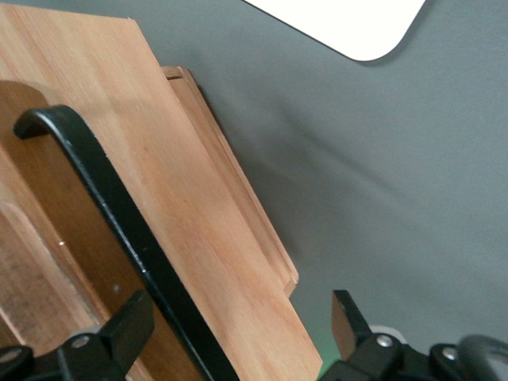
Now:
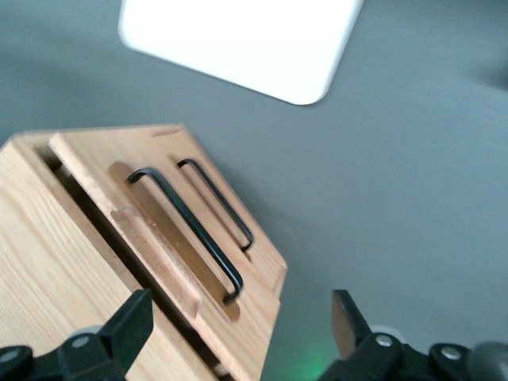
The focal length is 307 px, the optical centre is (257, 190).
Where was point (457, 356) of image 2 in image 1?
on the gripper
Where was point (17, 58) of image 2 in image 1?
out of view
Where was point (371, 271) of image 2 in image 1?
[423, 330]
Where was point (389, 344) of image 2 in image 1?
on the gripper
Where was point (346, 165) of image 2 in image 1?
[432, 177]
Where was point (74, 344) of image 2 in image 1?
on the gripper
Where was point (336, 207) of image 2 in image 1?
[397, 234]
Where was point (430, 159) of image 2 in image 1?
out of view
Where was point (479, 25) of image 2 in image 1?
out of view
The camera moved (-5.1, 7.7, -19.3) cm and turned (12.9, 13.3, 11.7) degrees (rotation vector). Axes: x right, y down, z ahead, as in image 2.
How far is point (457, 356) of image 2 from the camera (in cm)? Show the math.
Match in image 1: it moves with the camera, so can't triangulate
Estimated depth ≈ 8.6 cm
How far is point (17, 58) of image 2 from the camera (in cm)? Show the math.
Match in image 1: out of view, so can't triangulate
Estimated depth ≈ 61.8 cm
